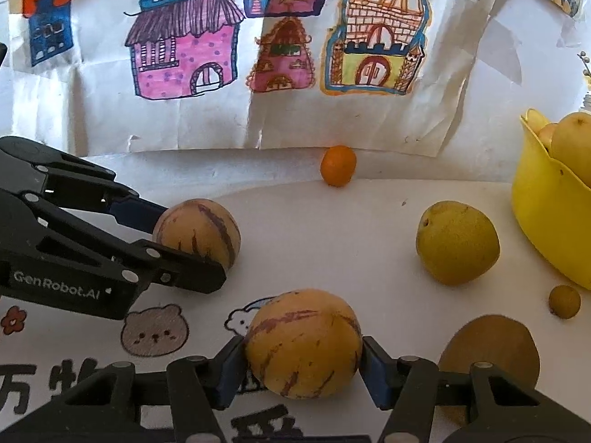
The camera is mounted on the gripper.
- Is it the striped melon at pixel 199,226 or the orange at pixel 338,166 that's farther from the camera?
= orange
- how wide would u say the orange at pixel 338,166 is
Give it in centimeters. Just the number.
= 2.7
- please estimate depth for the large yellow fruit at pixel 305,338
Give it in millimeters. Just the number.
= 114
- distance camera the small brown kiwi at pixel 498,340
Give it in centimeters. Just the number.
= 13.9
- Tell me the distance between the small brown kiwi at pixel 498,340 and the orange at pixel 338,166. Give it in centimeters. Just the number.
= 17.9
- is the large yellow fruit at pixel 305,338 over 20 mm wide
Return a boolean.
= true
